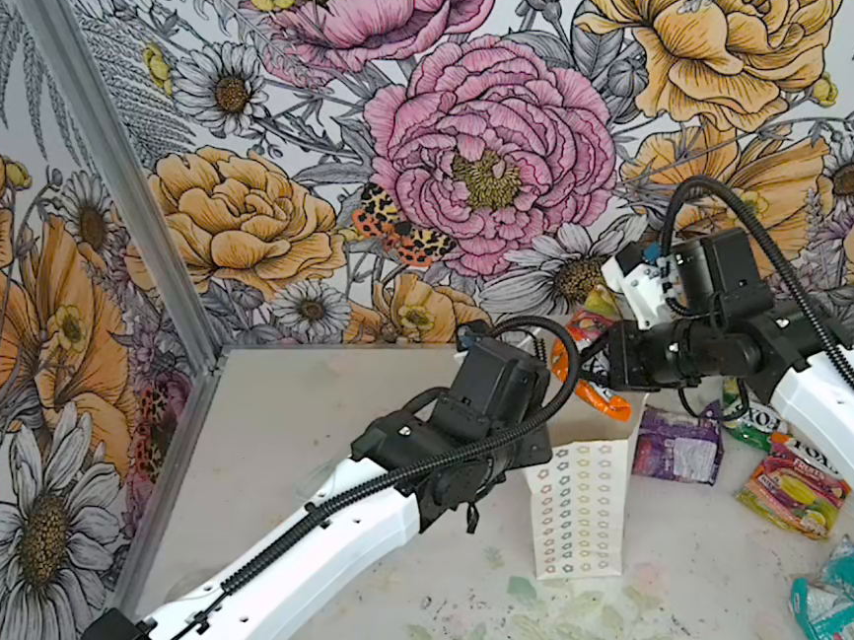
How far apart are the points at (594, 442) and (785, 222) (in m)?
0.54
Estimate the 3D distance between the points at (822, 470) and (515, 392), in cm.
61.8
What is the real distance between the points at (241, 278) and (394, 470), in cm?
77.9
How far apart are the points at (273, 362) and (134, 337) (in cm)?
22.0
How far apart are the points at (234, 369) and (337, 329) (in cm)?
17.7
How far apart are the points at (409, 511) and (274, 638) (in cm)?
11.9
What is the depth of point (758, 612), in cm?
94.5
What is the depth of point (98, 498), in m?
0.97
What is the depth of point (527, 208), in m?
1.07
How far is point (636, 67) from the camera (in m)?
0.93
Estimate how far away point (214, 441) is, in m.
1.13
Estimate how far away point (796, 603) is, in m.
0.91
